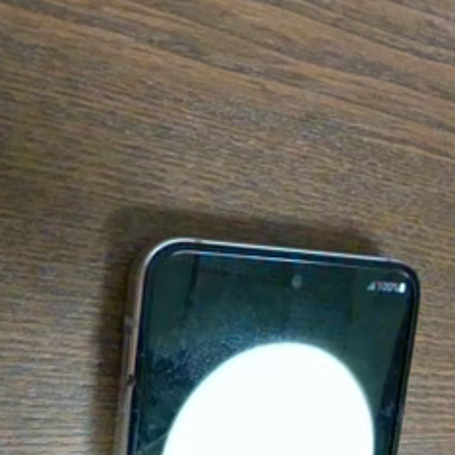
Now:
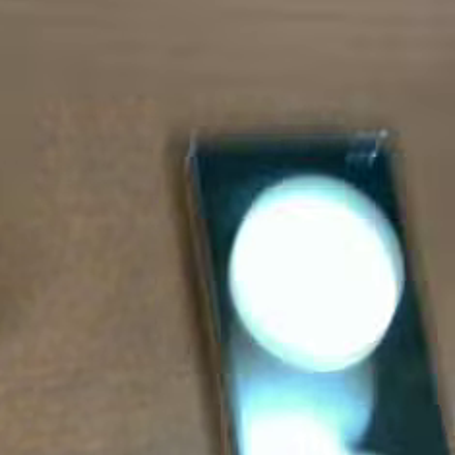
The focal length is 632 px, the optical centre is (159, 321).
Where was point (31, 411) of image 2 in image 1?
out of view
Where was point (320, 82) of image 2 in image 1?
[345, 143]
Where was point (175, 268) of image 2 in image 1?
[64, 422]
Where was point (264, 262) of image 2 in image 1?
[196, 438]
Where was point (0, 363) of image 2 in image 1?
out of view
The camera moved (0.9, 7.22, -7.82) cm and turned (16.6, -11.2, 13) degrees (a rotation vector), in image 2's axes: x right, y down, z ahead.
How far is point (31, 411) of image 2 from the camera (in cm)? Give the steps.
Same point in image 1: out of view, so can't triangulate
Depth ≈ 17.5 cm
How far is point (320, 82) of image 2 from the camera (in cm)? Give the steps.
Same point in image 1: (345, 143)
Lens distortion: small
Corrected for the turn = (345, 143) rotated by (-16.6, 11.2, -13) degrees = (449, 272)
Disparity in y = 272 − 82 = 190 px
Pixels from centre = 272 − 321 = -49 px
Depth = (focal length × move down − pixels from centre × move ahead) / disparity = (632 × 7.22 − (-49) × (-7.82)) / 190 = (4563.04 − 383.18) / 190 = 4179.86 / 190 = 22.0 cm
